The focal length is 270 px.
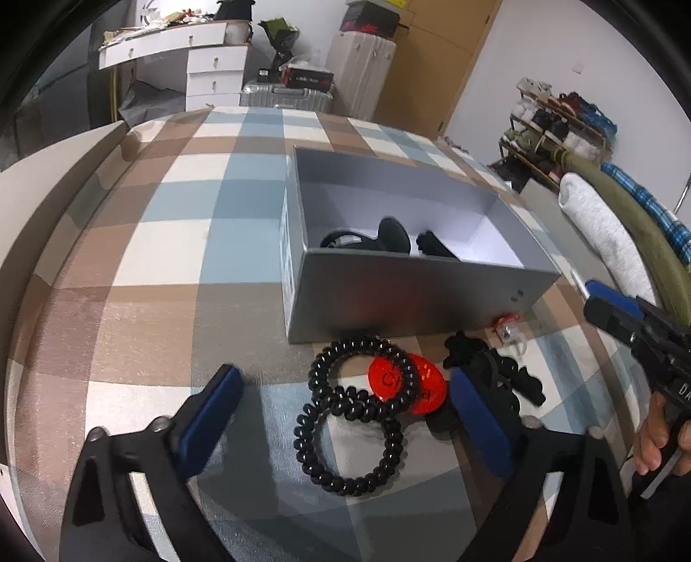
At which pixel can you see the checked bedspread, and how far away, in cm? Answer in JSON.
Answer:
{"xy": [181, 241], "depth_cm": 15.7}

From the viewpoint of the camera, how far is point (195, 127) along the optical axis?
0.287m

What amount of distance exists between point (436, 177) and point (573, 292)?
0.965 feet

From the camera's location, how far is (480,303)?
0.146 m

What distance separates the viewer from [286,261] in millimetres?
135

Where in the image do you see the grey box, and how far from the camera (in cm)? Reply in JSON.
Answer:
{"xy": [414, 298], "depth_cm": 12.4}

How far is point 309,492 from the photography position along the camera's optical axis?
0.092 meters

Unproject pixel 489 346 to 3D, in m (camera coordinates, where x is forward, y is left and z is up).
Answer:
(0.173, -0.105, -0.037)

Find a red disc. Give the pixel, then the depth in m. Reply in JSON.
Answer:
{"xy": [430, 389], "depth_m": 0.125}

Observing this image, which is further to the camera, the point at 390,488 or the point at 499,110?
the point at 499,110

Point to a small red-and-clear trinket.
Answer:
(508,330)

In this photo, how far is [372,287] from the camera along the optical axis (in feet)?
0.362

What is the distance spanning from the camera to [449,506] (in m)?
0.098

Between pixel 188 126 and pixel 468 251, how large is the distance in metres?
0.414

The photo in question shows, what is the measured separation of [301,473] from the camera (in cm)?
9.7

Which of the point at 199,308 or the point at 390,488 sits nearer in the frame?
the point at 390,488

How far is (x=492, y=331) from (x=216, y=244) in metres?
0.212

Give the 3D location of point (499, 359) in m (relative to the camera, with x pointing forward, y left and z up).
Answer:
(0.153, -0.102, -0.042)

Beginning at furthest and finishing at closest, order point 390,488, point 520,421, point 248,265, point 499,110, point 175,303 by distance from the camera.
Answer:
point 499,110 > point 248,265 > point 175,303 > point 390,488 > point 520,421

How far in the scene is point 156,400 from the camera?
0.096 metres

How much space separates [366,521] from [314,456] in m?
0.042
